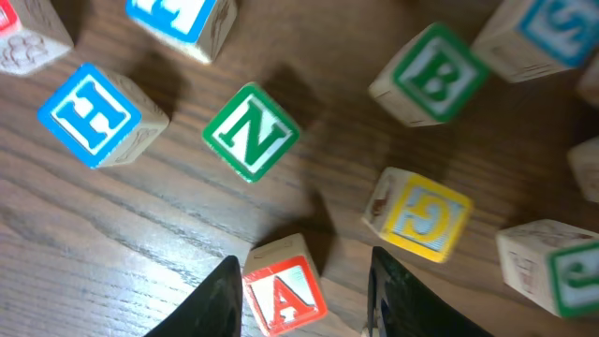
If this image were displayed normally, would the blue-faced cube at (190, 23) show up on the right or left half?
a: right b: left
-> b: left
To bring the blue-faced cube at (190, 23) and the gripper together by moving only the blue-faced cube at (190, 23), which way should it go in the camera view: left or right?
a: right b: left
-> a: right
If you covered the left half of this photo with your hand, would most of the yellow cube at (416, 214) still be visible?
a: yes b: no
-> a: yes
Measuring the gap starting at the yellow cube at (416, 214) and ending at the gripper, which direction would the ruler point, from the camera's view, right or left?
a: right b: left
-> b: left
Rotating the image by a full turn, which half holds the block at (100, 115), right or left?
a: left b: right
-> a: left
